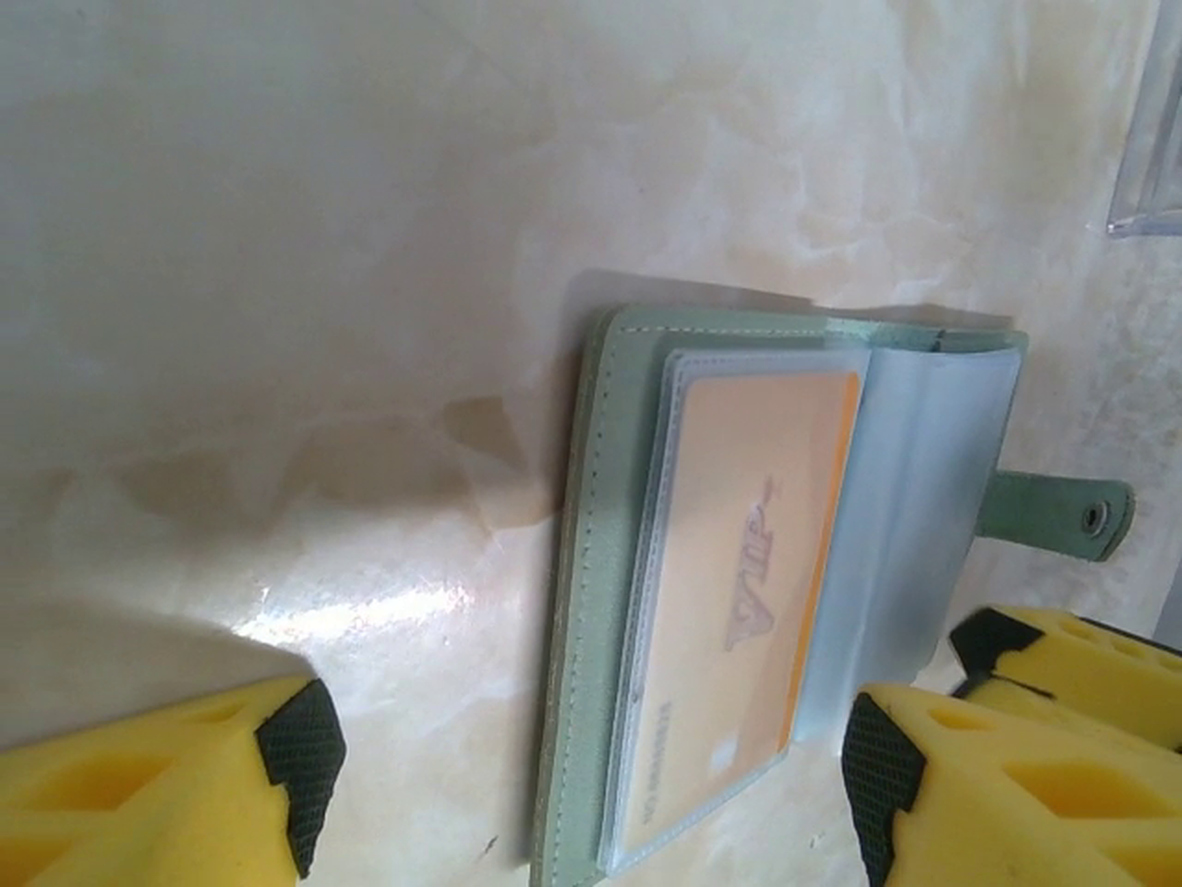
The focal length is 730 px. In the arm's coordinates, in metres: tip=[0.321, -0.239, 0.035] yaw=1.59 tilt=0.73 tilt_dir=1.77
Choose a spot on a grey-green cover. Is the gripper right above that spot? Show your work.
Grey-green cover: at (582, 610)
Where the gripper would land: (487, 640)
Error right in the picture ≈ 0.013 m
Error up in the picture ≈ 0.002 m
Picture right, in the arm's axes = (cos(yaw), sin(yaw)) = (cos(1.59), sin(1.59)) = (-0.019, 1.000)
Picture up, in the arm's axes = (-sin(yaw), cos(yaw)) = (-1.000, -0.019)
Move = error right · picture right + error up · picture up = 0.013 · (-0.019, 1.000) + 0.002 · (-1.000, -0.019) = (-0.002, 0.013) m
Target = tip + move = (0.321, -0.239) + (-0.002, 0.013) = (0.319, -0.226) m
Length of the move = √((-0.002)² + 0.013²) = 0.013 m
Lined up (within 0.02 m)? 0.013 < 0.02, so yes
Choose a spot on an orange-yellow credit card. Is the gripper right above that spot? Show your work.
Orange-yellow credit card: at (748, 592)
Where the gripper would land: (487, 640)
Error right in the picture ≈ 0.051 m
Error up in the picture ≈ -0.007 m, after correcting for the viewing angle (in raw pixels, the point is above the landing spot)
Picture right, in the arm's axes = (cos(yaw), sin(yaw)) = (cos(1.59), sin(1.59)) = (-0.019, 1.000)
Picture up, in the arm's axes = (-sin(yaw), cos(yaw)) = (-1.000, -0.019)
Move = error right · picture right + error up · picture up = 0.051 · (-0.019, 1.000) + (-0.007) · (-1.000, -0.019) = (0.006, 0.051) m
Target = tip + move = (0.321, -0.239) + (0.006, 0.051) = (0.327, -0.188) m
Length of the move = √(0.006² + 0.051²) = 0.051 m
Lined up (within 0.02 m)? 0.051 ≥ 0.02, so no
